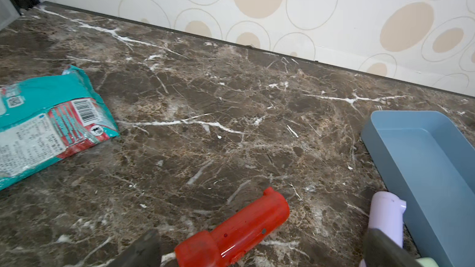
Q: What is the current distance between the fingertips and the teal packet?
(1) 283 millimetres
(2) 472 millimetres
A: (1) 283 millimetres
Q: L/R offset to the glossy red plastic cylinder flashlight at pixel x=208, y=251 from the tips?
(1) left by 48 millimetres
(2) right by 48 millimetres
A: (1) left by 48 millimetres
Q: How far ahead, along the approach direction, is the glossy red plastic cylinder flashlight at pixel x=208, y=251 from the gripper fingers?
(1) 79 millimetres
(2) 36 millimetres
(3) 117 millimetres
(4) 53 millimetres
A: (4) 53 millimetres
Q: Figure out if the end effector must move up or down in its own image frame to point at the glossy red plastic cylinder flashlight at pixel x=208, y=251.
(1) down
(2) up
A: (1) down
